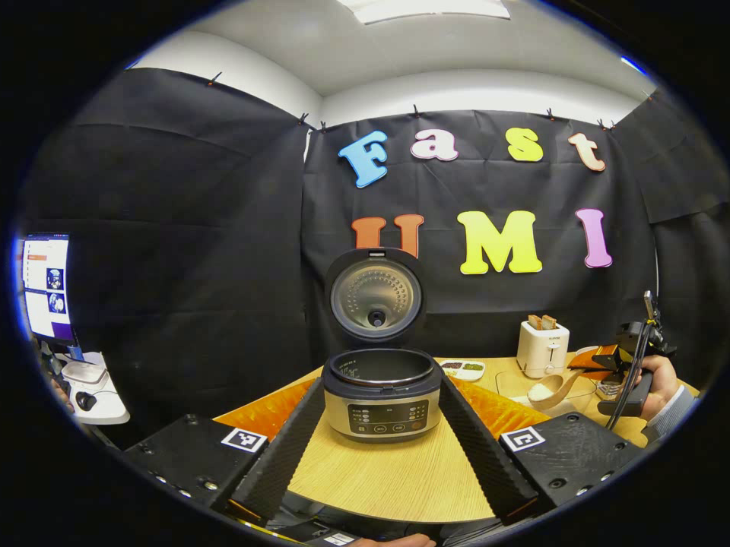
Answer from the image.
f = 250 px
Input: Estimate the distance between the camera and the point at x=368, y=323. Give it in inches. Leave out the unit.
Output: 20.7
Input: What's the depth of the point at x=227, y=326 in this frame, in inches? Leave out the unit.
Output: 31.7
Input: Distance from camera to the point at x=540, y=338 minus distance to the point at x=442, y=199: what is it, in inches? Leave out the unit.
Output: -18.2
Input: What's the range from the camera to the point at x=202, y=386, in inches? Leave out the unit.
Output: 26.2
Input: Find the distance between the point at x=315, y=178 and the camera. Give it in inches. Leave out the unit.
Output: 45.0
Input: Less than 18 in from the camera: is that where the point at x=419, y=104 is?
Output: No.
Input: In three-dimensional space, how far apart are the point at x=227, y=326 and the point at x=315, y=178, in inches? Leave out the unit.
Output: 34.8
